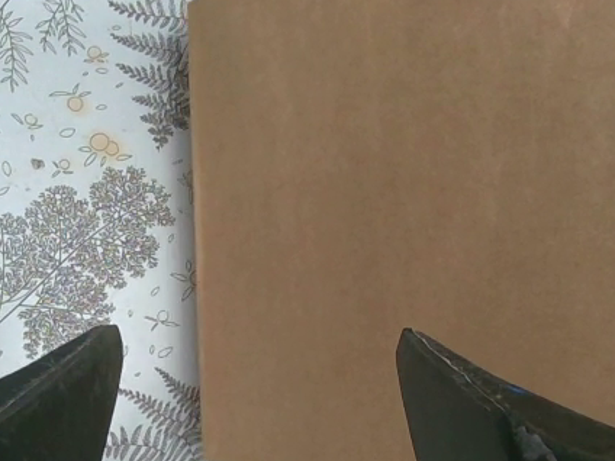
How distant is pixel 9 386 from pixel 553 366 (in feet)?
0.534

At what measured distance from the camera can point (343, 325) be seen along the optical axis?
253 millimetres

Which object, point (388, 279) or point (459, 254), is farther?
point (388, 279)

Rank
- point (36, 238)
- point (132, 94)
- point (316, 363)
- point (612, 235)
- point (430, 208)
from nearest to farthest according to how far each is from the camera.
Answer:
1. point (612, 235)
2. point (430, 208)
3. point (316, 363)
4. point (36, 238)
5. point (132, 94)

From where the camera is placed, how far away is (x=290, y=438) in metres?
0.268

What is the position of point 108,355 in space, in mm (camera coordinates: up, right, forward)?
(-31, -49, 136)

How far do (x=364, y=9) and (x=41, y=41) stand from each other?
178mm

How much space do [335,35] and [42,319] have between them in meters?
0.202

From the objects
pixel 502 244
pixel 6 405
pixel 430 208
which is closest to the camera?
pixel 6 405

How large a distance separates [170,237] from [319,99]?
4.94 inches

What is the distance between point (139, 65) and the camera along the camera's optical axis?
1.111 feet

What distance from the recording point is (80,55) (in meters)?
0.318

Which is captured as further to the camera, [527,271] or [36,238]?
[36,238]

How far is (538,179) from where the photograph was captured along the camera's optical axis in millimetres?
194

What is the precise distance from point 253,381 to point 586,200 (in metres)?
0.179

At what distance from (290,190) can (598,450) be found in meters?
0.214

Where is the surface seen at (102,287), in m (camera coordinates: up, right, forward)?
(-0.031, -0.113, 0.304)

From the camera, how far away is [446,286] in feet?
0.711

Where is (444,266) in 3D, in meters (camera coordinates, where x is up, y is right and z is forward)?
(-0.014, 0.051, 0.217)

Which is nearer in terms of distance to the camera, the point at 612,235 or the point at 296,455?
the point at 612,235

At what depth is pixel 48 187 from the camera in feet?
0.973

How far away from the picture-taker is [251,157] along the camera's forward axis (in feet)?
0.978

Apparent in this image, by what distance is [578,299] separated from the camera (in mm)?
183
